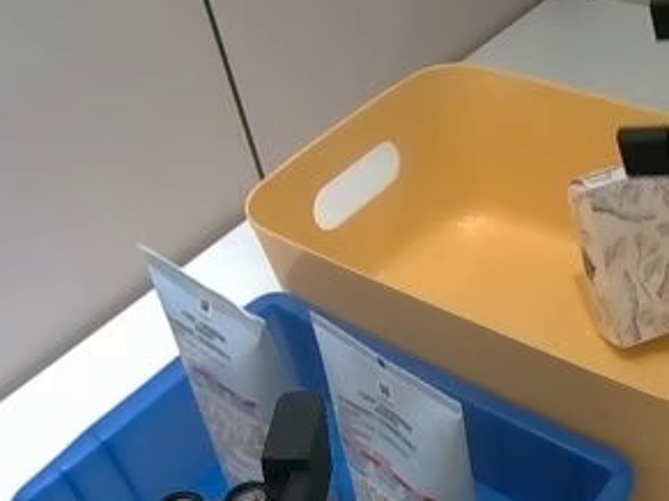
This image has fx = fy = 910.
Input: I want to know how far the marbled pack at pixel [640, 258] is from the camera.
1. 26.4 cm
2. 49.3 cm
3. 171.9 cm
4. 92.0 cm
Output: 2. 49.3 cm
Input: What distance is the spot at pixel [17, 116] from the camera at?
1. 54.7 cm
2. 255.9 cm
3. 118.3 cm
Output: 1. 54.7 cm
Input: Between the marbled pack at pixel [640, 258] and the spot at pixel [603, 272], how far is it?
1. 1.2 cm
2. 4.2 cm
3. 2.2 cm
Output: 3. 2.2 cm
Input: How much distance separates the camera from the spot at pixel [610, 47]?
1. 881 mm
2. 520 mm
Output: 1. 881 mm
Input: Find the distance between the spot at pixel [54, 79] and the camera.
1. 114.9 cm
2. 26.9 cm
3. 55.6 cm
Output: 3. 55.6 cm
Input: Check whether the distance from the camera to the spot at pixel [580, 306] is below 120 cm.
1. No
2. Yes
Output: 2. Yes
